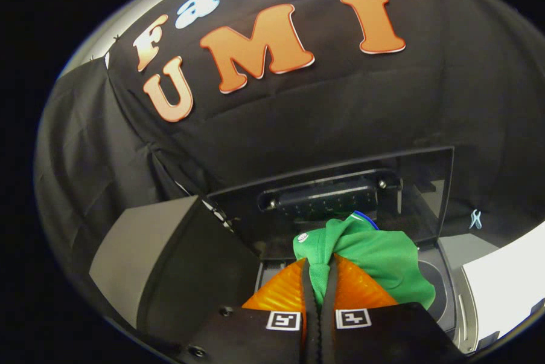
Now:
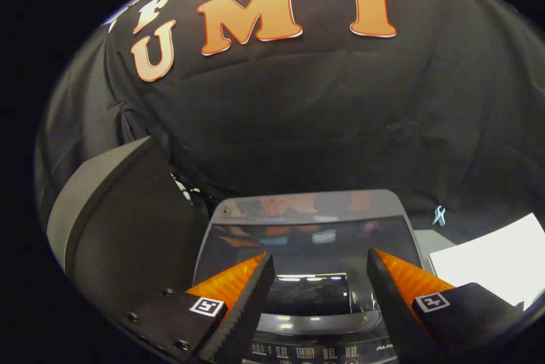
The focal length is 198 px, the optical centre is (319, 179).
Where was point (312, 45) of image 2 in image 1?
[328, 71]
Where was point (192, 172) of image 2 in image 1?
[231, 201]
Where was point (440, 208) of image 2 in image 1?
[475, 212]
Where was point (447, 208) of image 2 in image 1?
[483, 210]
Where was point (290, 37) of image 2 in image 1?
[304, 67]
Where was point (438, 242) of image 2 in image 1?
[476, 247]
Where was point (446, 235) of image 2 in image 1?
[485, 238]
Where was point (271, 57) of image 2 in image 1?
[291, 89]
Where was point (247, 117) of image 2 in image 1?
[279, 148]
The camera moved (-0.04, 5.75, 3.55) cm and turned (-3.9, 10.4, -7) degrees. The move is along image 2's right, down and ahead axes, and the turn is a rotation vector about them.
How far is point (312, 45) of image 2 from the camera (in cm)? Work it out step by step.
Same point in image 1: (328, 71)
Lens distortion: too large to triangulate
Depth by eye ≈ 51.2 cm
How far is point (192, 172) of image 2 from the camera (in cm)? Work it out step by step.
Same point in image 1: (231, 201)
Lens distortion: too large to triangulate
Depth by eye ≈ 100.0 cm
